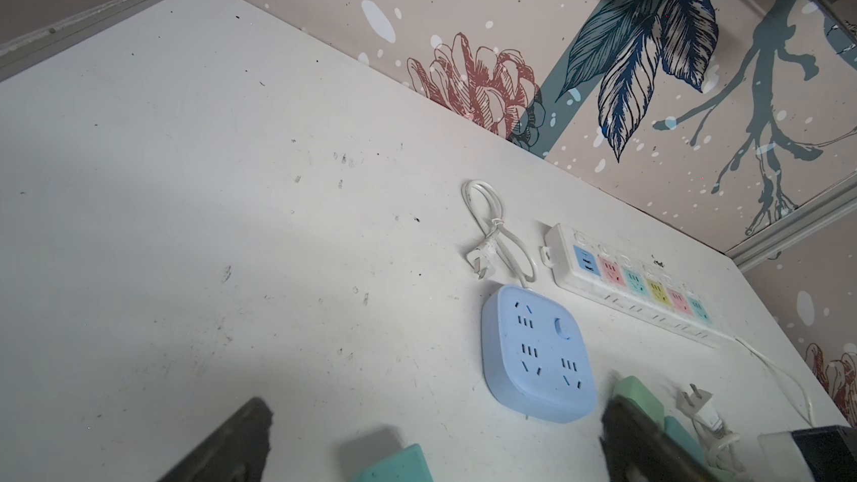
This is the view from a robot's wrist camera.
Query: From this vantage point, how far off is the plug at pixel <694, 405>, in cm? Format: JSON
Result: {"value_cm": 36.0}
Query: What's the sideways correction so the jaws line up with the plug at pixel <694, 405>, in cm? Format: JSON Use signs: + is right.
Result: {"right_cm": 27.8}
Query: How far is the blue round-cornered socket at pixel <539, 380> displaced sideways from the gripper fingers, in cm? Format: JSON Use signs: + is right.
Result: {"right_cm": 8.5}
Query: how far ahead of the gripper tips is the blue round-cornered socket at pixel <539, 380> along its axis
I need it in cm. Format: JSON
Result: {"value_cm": 12.4}
